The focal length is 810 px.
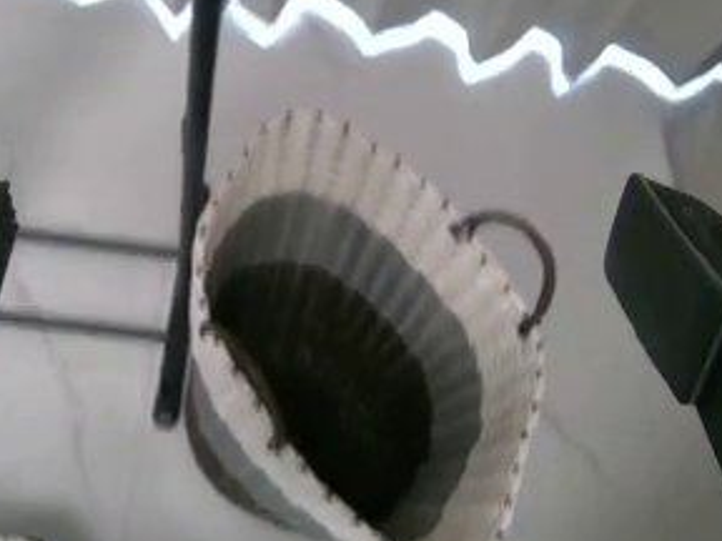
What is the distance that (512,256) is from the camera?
1428 millimetres

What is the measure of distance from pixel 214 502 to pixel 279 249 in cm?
37.2

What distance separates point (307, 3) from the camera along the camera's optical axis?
4.725ft

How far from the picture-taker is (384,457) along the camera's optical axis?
113.2cm

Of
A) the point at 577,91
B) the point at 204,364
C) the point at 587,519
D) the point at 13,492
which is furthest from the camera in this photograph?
the point at 577,91

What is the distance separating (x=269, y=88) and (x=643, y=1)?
65.0 cm

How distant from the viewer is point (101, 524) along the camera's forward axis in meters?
1.112

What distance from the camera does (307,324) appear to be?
3.857ft

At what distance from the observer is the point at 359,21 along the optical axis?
1477 millimetres

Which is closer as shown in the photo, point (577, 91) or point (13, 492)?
point (13, 492)

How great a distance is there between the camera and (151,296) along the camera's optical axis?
4.082ft

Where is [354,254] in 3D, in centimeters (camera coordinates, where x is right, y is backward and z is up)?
(-1.2, -109.8, 2.3)

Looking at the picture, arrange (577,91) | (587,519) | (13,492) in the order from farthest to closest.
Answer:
(577,91), (587,519), (13,492)

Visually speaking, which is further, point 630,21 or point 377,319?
point 630,21

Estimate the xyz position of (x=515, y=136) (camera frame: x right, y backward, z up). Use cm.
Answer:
(27.4, -152.1, 24.5)

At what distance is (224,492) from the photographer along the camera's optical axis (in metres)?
1.138

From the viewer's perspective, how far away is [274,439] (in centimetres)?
76.0

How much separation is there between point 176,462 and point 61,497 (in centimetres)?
16.6

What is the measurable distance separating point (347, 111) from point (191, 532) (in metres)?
0.752

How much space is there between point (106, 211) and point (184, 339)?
253 mm

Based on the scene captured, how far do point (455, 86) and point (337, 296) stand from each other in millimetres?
563

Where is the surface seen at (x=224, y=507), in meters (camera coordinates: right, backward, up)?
(-0.195, -1.158, -0.334)

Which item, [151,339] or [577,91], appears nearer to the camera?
[151,339]
